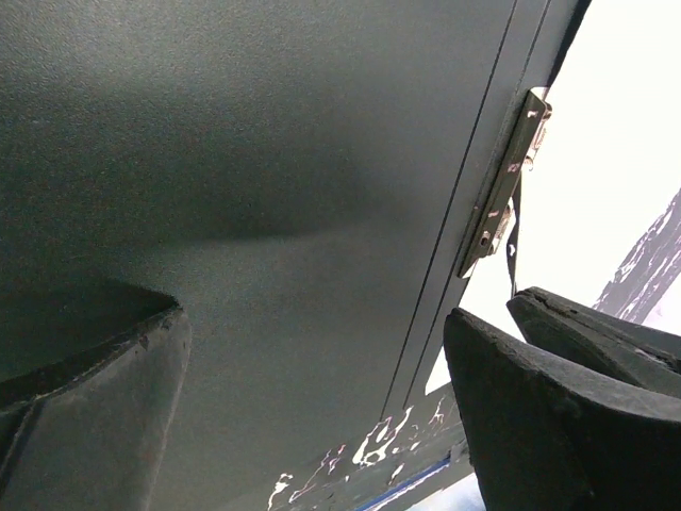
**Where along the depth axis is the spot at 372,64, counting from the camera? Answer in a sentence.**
In camera coordinates, the spot at 372,64 has a depth of 140 millimeters.

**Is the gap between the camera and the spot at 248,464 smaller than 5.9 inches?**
No.

